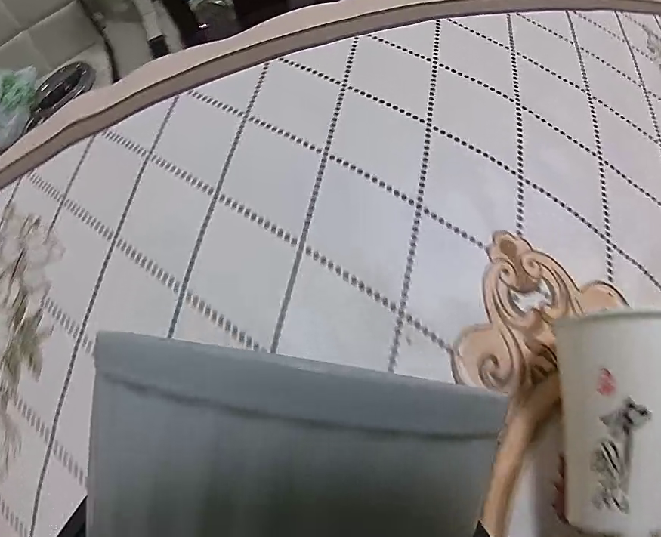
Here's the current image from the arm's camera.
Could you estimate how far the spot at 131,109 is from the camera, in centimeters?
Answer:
It's roughly 31.6 centimeters from the lens.
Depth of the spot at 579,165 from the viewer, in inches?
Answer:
Roughly 10.4 inches.
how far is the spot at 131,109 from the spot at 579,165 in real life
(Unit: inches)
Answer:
roughly 12.3 inches
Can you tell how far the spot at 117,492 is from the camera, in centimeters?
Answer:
I'd estimate 6.5 centimeters.
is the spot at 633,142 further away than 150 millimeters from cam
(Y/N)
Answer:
Y
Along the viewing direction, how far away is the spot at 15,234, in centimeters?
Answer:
Looks like 28.2 centimeters.
